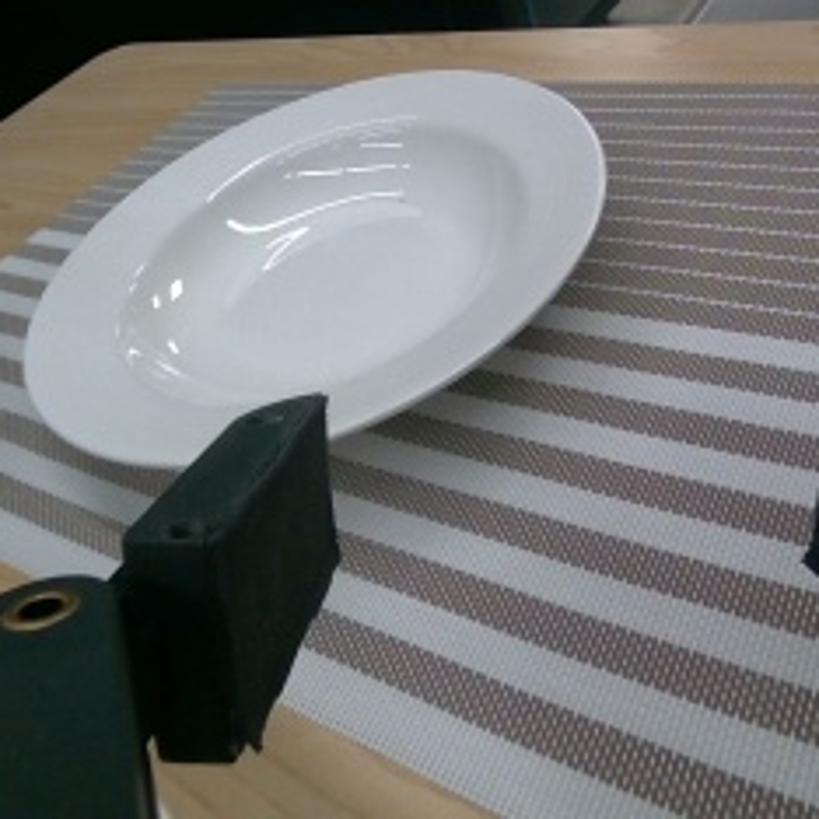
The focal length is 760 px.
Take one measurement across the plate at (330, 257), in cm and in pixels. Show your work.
Real span ~ 20.3 cm
Edges: (37, 409), (594, 130)
Apparent span = sqrt((594 - 37)**2 + (409 - 130)**2) = 623 px
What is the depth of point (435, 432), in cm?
23.9
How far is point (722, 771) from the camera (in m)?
0.157
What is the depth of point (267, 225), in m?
0.323
